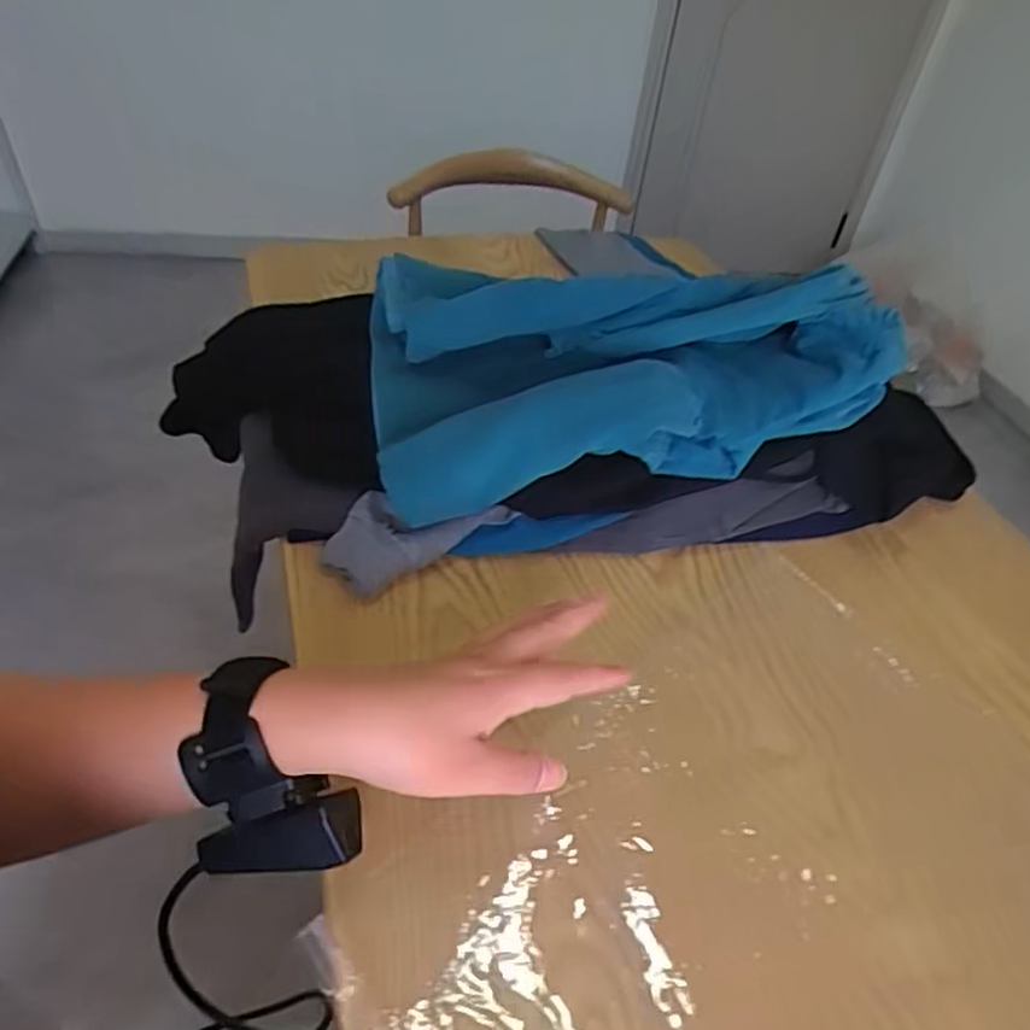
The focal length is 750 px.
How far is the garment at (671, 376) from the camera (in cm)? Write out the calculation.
Opposite edges: (370, 356), (908, 356)
True size ≈ 42.1 cm
Apparent size = 908 - 370 = 538 px
Depth = focal length * true size / apparent size = 750 * 42.1 / 538 = 58.7 cm
